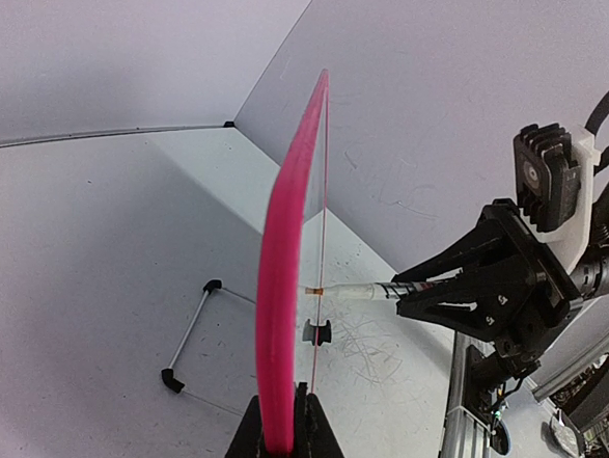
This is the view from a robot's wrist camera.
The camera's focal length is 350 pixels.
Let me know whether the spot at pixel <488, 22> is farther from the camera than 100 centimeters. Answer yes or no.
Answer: No.
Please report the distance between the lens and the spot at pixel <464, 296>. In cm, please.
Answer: Around 19.1 centimeters.
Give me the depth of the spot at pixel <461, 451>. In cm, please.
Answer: Around 41.6 centimeters.
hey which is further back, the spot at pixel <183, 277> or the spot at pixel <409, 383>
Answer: The spot at pixel <409, 383>.
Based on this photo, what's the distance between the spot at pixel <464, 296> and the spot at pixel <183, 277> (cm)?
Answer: Around 31.7 centimeters.
